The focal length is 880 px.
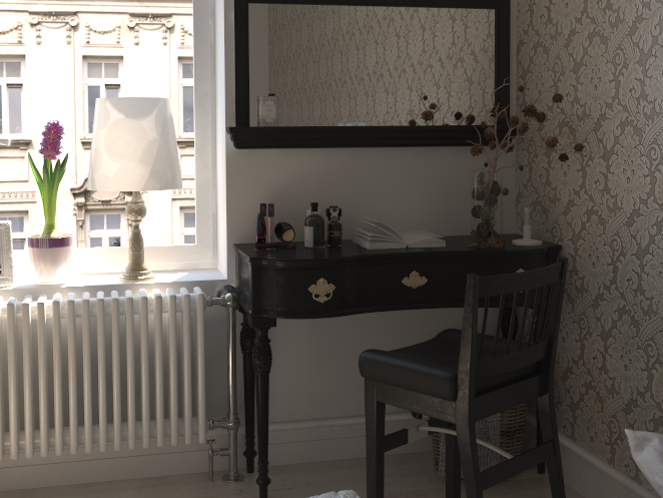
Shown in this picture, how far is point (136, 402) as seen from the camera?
316cm

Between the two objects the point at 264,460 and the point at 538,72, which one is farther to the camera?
the point at 538,72

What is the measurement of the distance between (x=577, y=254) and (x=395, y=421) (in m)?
0.95

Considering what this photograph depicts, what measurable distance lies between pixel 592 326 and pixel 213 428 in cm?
133

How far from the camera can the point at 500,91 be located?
11.0 feet

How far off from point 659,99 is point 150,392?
6.37 ft

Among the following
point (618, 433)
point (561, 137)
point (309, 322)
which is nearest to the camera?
point (618, 433)

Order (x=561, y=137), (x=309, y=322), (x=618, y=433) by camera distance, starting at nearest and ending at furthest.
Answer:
(x=618, y=433), (x=561, y=137), (x=309, y=322)

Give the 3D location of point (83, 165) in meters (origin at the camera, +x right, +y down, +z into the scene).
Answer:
(-0.92, -0.31, 3.25)

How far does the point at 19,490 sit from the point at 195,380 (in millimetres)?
703

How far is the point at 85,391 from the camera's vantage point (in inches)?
116

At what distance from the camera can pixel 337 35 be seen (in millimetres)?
3170

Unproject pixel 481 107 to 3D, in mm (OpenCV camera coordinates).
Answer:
(569, -538, 3351)

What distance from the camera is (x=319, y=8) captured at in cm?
314

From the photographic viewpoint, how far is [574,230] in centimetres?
304

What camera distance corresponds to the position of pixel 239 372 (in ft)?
10.7

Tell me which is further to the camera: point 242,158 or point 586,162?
point 242,158

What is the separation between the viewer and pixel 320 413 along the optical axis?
3.35m

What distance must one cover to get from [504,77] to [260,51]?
94 centimetres

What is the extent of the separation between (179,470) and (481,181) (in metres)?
1.49

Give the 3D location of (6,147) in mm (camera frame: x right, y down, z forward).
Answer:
(-1187, -368, 3169)

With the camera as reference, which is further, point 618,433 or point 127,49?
point 127,49

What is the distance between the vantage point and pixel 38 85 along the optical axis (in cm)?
317
